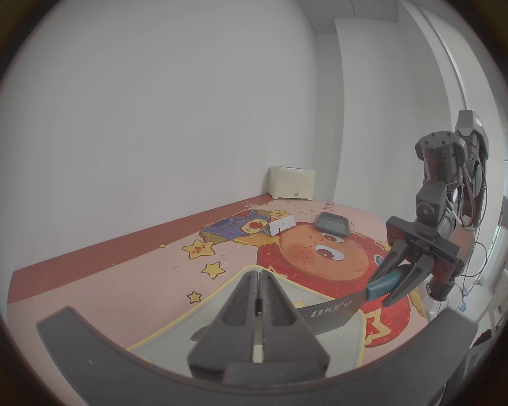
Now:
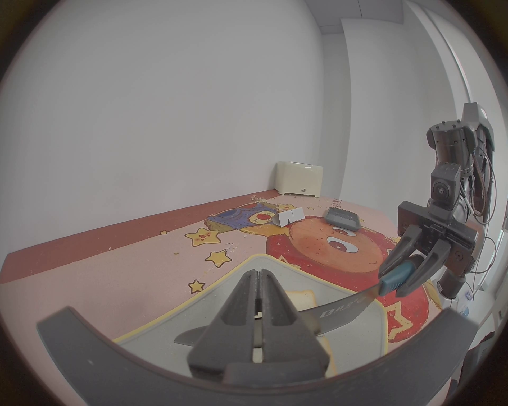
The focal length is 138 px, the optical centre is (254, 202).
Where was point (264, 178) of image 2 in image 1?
[257, 183]
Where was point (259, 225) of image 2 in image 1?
[251, 234]
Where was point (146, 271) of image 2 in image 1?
[149, 285]
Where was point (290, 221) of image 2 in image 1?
[280, 230]
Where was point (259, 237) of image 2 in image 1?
[251, 248]
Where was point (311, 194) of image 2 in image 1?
[304, 197]
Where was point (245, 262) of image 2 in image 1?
[239, 273]
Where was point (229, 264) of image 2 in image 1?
[223, 276]
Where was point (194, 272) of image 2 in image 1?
[192, 284]
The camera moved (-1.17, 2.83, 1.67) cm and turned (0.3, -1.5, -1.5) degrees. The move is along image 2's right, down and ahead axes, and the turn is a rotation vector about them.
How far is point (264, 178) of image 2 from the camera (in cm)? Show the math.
Same point in image 1: (257, 183)
Lens distortion: small
With the camera's turn undone = (257, 183) rotated by (-0.3, 1.5, 1.5) degrees = (261, 184)
Parallax in y = 184 - 178 = 6 px, too small to triangulate
Depth by eye ≈ 65.8 cm
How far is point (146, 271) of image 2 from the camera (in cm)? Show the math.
Same point in image 1: (149, 285)
Lens distortion: too large to triangulate
Depth by eye ≈ 13.8 cm
